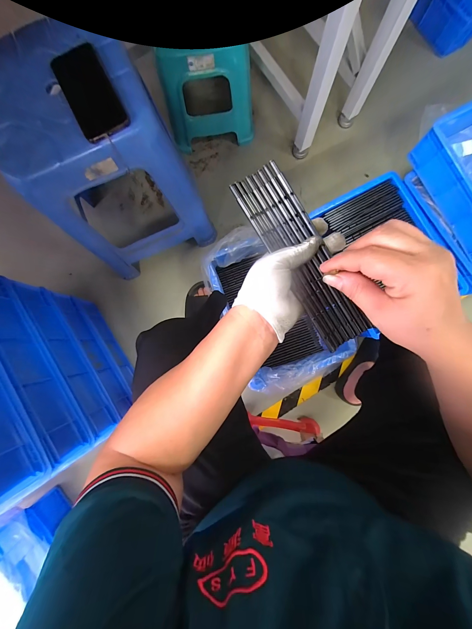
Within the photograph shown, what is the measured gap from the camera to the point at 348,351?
0.647 metres

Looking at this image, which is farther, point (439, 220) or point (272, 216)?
point (439, 220)

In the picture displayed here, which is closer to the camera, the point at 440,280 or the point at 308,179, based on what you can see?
the point at 440,280

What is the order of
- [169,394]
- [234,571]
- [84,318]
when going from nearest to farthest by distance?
[234,571] → [169,394] → [84,318]

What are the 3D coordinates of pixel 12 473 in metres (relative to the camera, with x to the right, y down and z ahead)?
(-0.305, 0.217, 0.326)

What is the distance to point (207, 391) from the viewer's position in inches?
9.24

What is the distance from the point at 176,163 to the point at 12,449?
55.7 centimetres

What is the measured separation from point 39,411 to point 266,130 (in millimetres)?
1014

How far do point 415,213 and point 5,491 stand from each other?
1.055 metres

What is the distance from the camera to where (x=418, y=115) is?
0.782m

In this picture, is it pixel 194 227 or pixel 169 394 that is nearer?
pixel 169 394

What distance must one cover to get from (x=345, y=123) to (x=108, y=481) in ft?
3.805

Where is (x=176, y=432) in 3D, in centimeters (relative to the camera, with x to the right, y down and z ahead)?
(-5.8, 11.7, 23.5)

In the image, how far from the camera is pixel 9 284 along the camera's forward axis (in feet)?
1.647

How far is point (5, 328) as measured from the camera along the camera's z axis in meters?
0.432

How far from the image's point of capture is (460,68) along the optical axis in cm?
101.0

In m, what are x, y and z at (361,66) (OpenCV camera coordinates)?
(0.359, -0.709, 0.684)

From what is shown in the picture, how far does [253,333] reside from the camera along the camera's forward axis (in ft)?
0.789

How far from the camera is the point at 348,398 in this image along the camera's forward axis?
669 millimetres

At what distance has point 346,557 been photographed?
6.66 inches

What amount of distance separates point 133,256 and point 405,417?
2.364 ft

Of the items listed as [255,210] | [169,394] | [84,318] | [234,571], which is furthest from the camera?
[84,318]

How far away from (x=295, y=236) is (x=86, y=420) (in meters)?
0.514
